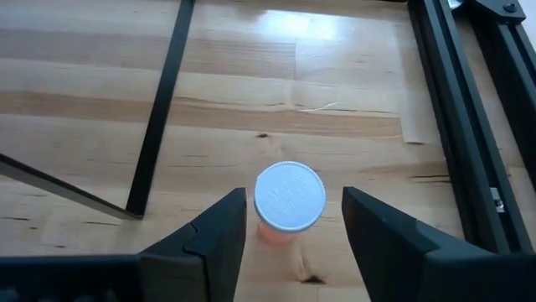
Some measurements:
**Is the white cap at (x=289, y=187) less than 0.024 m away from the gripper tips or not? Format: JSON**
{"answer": true}

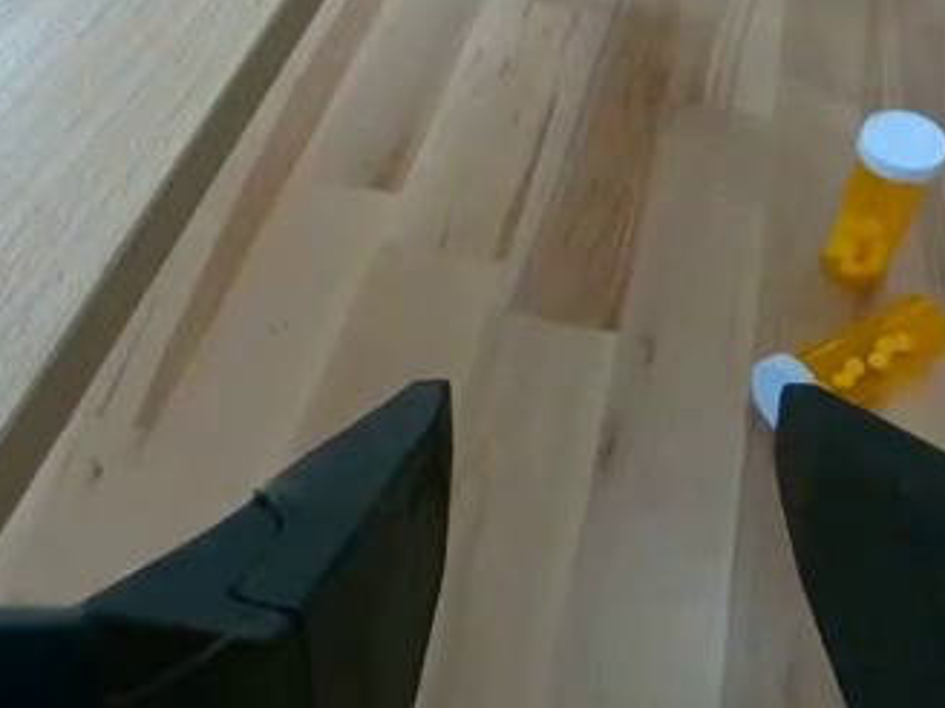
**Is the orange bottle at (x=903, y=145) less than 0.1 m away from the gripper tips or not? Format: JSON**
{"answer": false}

